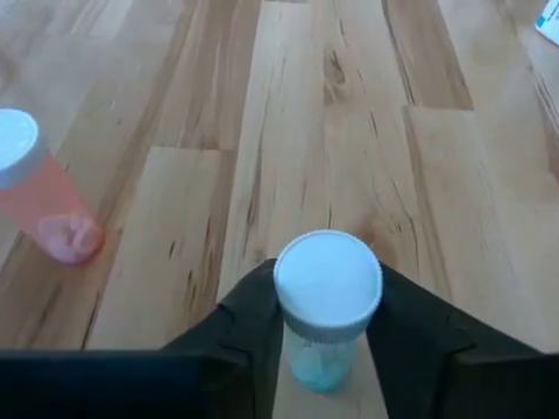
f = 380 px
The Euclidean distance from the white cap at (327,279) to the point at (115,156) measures 14.2 cm.
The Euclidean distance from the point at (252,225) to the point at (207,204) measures 2.3 cm.
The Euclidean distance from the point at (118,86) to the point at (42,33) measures 7.6 cm.
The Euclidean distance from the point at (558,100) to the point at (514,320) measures 15.1 cm.
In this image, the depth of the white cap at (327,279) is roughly 8.6 cm.
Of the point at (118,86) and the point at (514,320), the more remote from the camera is the point at (118,86).
